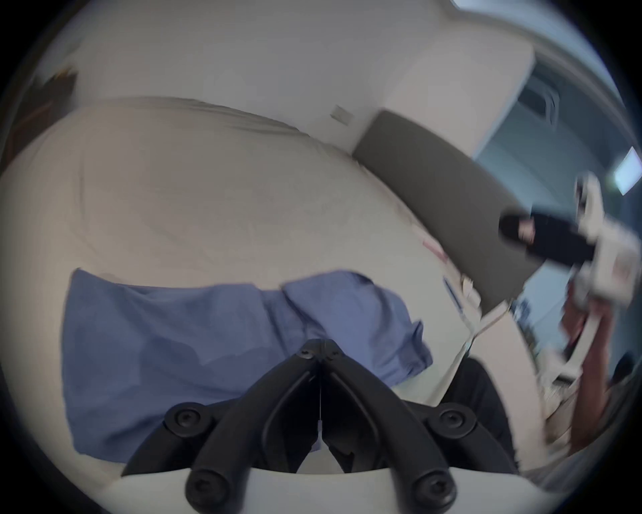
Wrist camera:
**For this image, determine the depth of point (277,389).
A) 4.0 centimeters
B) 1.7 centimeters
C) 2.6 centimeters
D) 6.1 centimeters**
D) 6.1 centimeters

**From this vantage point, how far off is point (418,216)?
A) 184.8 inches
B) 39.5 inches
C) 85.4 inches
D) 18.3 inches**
B) 39.5 inches

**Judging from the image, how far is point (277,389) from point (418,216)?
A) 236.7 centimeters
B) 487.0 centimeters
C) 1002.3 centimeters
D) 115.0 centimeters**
D) 115.0 centimeters

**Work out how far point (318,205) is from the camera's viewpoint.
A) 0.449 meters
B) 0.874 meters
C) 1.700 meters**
A) 0.449 meters

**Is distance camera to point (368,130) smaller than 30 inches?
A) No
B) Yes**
A) No

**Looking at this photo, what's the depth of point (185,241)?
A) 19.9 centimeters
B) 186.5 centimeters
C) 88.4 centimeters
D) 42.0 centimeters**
A) 19.9 centimeters

